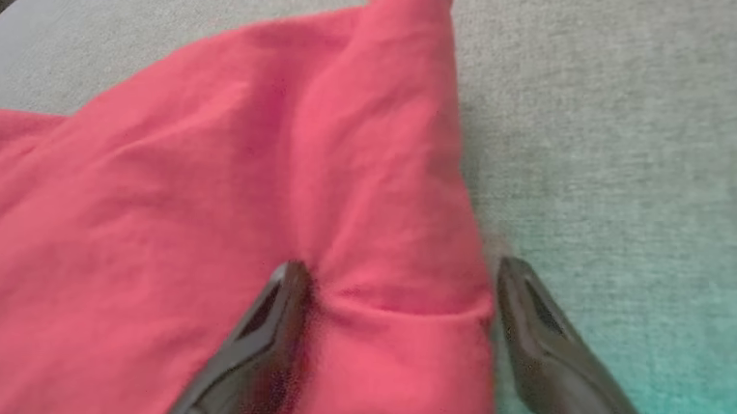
Q1. distance camera the spot at pixel <581, 143>
Use cm.
A1. 10.3 centimeters

Q2. what's the gap in depth from the spot at pixel <421, 200> to the spot at pixel <70, 180>
Use cm.
A2. 2.8 centimeters

Q3. Along the viewing direction, how far away is the spot at pixel <550, 17> (cm)?
A3. 12.5 centimeters

Q4. Is it the spot at pixel <524, 145> or the spot at pixel <7, 198> that's closer to the camera?
A4. The spot at pixel <524, 145>

Q5. Looking at this photo, what's the depth of the spot at pixel <615, 128> (cm)?
A5. 10.1 centimeters

